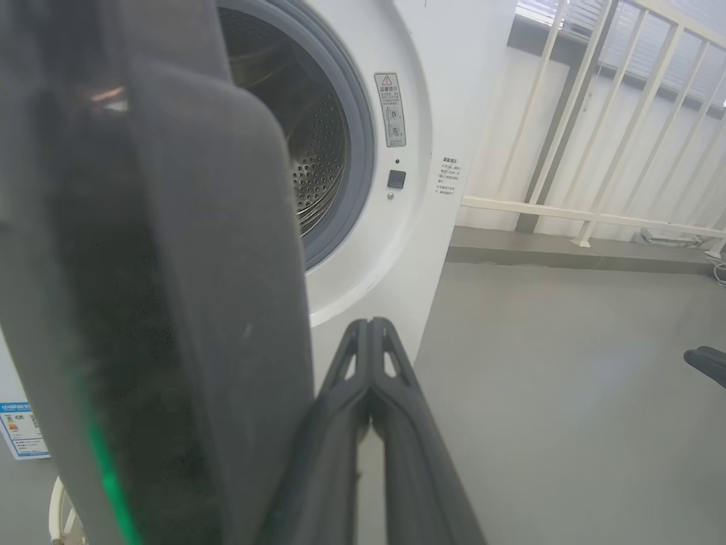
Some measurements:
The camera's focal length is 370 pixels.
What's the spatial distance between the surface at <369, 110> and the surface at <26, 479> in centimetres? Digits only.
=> 66.5
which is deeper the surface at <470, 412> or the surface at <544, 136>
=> surface at <544, 136>
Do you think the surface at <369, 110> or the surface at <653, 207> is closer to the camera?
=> surface at <369, 110>
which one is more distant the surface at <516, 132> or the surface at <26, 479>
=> surface at <516, 132>
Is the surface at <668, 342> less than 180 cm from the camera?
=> Yes.
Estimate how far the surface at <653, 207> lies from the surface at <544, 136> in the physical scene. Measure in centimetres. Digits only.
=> 71.4
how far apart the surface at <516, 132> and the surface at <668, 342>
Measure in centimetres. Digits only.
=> 89.1
